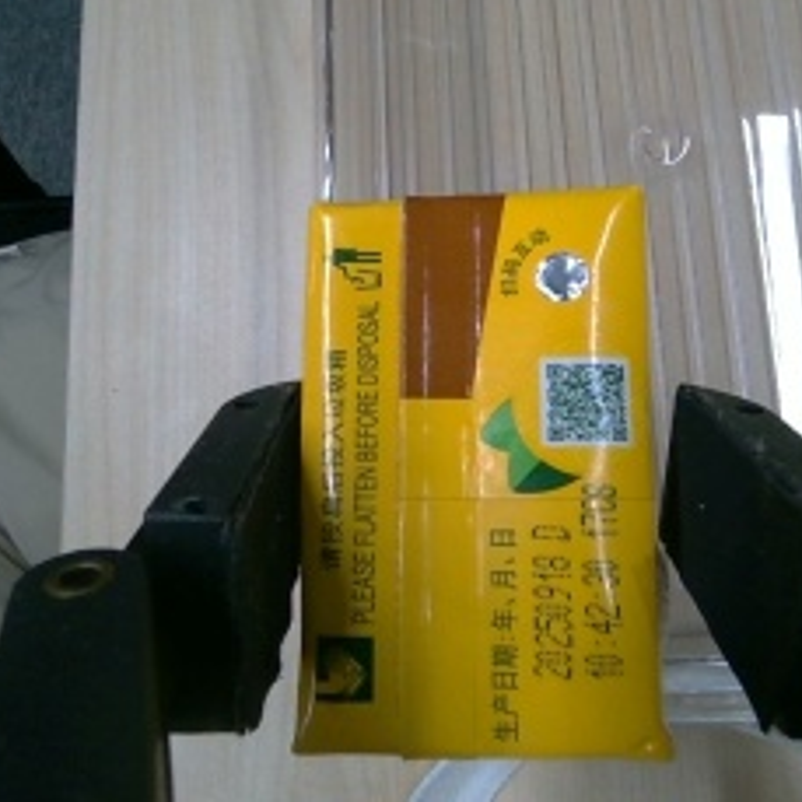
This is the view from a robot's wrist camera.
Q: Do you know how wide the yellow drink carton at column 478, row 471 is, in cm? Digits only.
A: 3
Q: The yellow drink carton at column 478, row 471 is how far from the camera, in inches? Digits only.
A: 3
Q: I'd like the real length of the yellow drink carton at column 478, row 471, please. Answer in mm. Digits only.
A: 61
